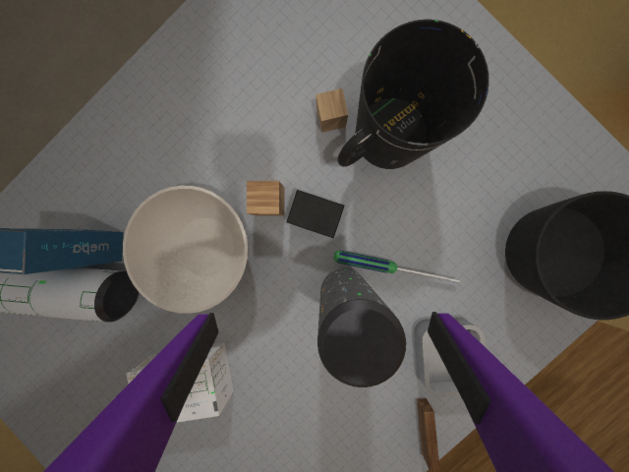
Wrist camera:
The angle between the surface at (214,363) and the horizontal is 89 degrees.
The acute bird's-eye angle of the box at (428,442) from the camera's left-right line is 84 degrees.
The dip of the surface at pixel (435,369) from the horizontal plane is 0 degrees.
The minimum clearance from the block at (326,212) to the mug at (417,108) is 35 mm.
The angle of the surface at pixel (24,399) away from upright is 90 degrees.
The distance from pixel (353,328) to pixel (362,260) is 126 mm.
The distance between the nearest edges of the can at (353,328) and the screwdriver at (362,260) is 4 mm.
